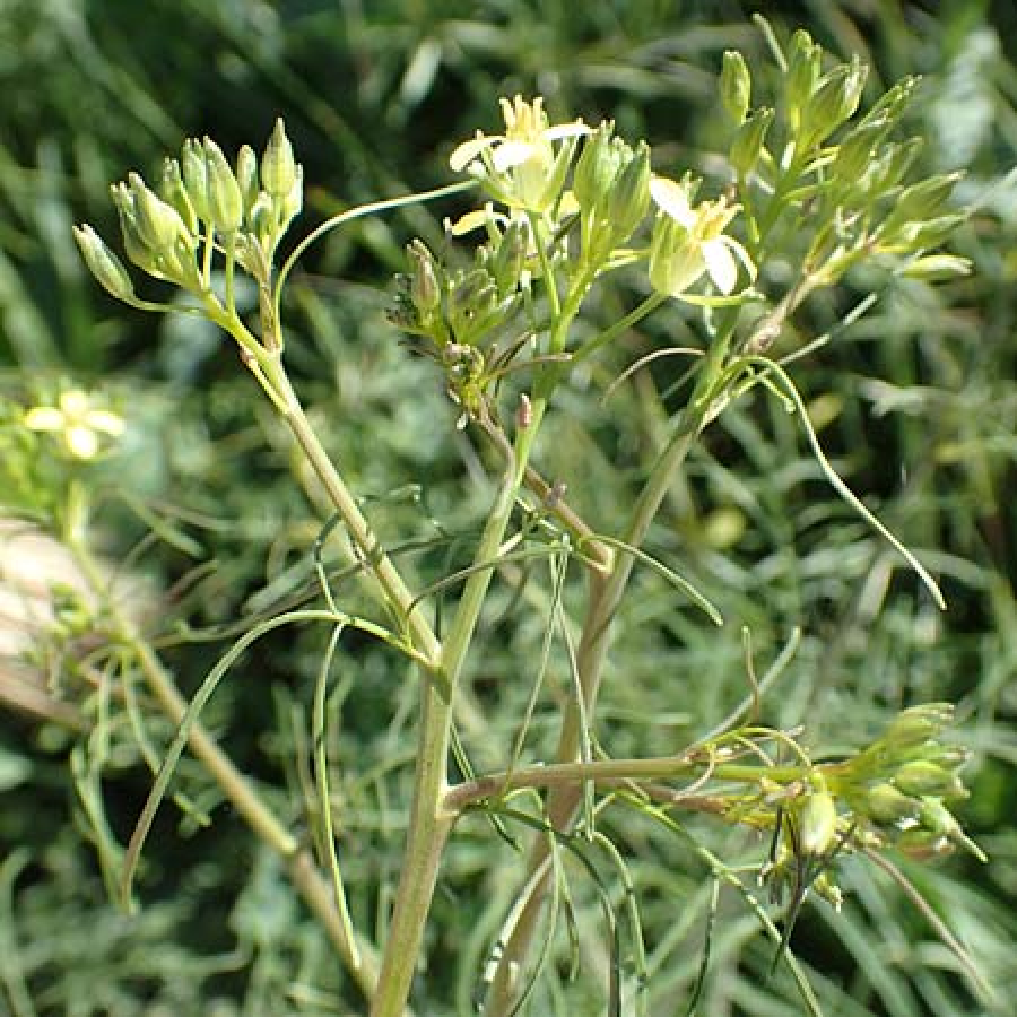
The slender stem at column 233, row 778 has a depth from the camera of 24 centimetres.
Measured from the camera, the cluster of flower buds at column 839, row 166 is 18 centimetres away.
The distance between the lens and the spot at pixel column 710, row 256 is 18 centimetres.
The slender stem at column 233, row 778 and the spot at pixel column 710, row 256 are 9 centimetres apart.
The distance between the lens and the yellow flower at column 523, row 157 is 18 centimetres.
